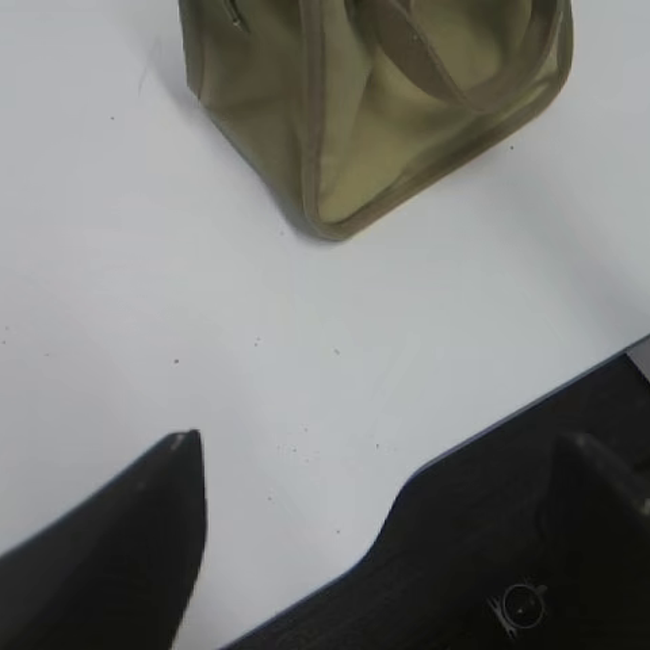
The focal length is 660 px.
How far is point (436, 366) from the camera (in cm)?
38.6
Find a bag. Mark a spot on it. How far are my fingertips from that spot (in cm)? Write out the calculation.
Where the fingertips would meet: pixel (379, 485), depth: about 12.0 cm
Bag: pixel (355, 102), depth: about 35.2 cm
Ahead = object depth - fingertip depth = 35.2 - 12.0 = 23.2 cm
Right of the fingertips: about -0.8 cm
Down from the fingertips: about -14.0 cm
Distance = sqrt(ahead^2 + right^2 + down^2) = sqrt(23.2^2 + (-0.8)^2 + (-14.0)^2) = 27.1 cm
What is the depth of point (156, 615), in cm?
9.6
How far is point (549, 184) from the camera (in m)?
0.46
